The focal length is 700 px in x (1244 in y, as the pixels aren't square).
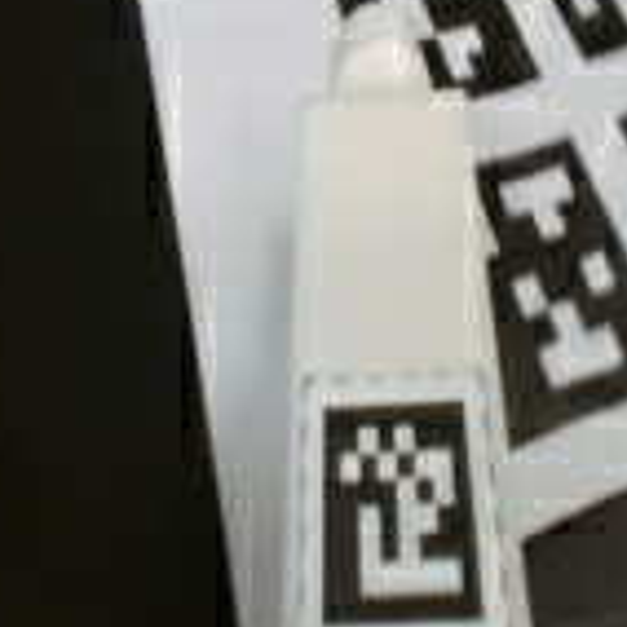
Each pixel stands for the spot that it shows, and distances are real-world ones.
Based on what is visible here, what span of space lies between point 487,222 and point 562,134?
0.03m

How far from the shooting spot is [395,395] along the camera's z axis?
0.305 feet

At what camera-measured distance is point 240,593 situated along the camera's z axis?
0.13 m

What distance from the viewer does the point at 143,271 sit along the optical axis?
0.16 meters

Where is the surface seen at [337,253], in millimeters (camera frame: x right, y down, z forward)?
(4, -5, 103)

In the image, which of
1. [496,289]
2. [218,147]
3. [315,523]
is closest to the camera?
[315,523]

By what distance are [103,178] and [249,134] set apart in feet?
0.12

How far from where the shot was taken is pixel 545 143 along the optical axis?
0.578 feet

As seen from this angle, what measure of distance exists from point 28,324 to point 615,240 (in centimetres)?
13.3

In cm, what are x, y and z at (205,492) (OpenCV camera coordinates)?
(-2.1, 2.0, 13.7)

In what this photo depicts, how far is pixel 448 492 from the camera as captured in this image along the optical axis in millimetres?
86

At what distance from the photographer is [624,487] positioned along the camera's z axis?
0.13m

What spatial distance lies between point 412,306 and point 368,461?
16 millimetres

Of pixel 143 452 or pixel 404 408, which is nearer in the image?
pixel 404 408

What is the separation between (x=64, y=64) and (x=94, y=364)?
6.3 centimetres

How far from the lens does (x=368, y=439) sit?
90 millimetres

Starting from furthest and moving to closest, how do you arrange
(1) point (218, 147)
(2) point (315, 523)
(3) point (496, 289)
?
1. (1) point (218, 147)
2. (3) point (496, 289)
3. (2) point (315, 523)

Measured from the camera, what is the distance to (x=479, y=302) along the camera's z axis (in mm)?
99

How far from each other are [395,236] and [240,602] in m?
0.05

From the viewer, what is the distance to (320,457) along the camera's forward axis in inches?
3.55

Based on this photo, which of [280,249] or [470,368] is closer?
[470,368]

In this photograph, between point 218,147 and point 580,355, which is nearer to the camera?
point 580,355

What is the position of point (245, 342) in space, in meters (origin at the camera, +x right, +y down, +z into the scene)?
(-0.015, 0.004, 0.151)
